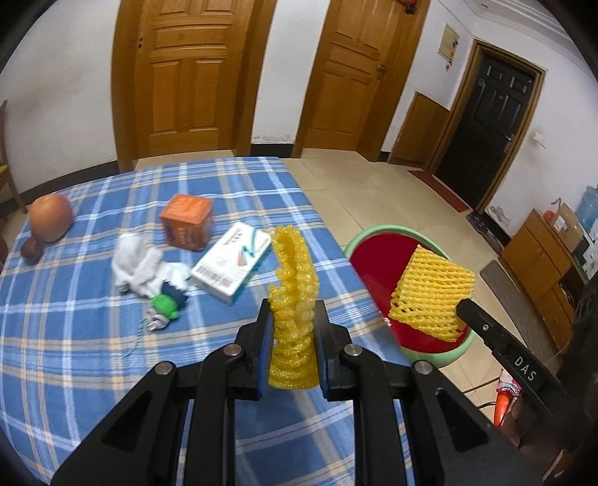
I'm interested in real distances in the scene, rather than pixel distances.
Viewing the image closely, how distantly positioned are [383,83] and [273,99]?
46.70 inches

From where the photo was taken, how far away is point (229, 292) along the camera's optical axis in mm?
196

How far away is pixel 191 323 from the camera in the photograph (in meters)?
0.18

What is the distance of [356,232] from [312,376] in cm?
121.3

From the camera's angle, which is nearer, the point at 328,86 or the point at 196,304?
the point at 196,304

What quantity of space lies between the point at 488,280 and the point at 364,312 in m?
1.65

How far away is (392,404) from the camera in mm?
48

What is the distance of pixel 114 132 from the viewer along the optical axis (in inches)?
38.56

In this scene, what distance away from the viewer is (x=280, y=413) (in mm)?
147

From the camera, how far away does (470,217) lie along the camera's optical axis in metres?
1.82

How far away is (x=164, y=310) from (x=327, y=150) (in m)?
2.18

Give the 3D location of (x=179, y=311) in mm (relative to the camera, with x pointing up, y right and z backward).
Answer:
(-60, -109, -190)

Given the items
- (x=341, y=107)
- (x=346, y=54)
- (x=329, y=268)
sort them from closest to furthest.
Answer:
(x=329, y=268) → (x=346, y=54) → (x=341, y=107)

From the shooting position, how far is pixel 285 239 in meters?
0.12

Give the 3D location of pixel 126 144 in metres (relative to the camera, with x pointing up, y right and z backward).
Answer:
(0.716, -1.179, -1.146)

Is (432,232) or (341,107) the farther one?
(341,107)

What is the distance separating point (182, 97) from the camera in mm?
1224
